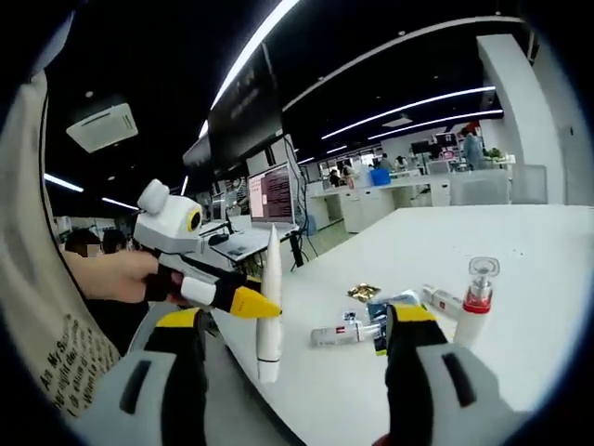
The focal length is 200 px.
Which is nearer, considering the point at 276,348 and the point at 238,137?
the point at 276,348

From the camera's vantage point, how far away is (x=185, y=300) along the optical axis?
176mm

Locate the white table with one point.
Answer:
(529, 251)

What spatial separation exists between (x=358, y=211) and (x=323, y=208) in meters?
1.133

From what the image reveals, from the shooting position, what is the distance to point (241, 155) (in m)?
0.678

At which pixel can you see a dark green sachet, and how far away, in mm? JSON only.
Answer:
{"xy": [379, 316], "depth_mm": 323}

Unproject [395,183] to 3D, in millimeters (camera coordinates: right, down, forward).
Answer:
(1470, -574, 2541)

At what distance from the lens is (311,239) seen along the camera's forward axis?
11.290ft

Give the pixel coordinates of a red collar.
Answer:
[475, 302]

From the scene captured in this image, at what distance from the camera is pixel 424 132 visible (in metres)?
4.105

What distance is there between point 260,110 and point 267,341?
59.1 cm

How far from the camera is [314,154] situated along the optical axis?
5128 mm

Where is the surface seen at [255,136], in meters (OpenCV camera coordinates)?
(-0.127, -0.279, 0.575)

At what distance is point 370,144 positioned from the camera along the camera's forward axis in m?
5.007

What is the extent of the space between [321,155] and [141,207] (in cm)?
549.2

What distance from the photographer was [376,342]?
0.264 metres

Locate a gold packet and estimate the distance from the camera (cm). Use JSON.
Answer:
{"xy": [363, 291], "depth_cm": 43.0}

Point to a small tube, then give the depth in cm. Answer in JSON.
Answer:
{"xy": [339, 334], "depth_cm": 28.3}

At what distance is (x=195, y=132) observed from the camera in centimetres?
308.3

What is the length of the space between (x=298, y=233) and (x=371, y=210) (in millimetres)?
2287

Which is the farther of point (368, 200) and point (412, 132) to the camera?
point (412, 132)

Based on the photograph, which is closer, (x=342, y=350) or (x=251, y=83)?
(x=342, y=350)
